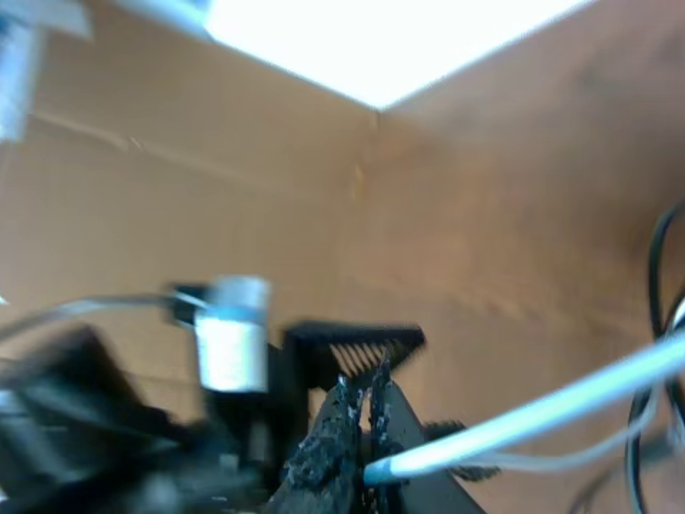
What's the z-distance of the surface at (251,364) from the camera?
The camera is 212 millimetres from the surface at (251,364).
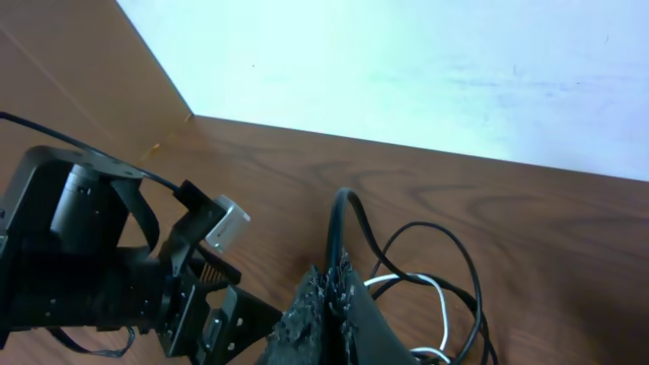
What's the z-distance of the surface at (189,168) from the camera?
The camera is 783 millimetres from the surface at (189,168).
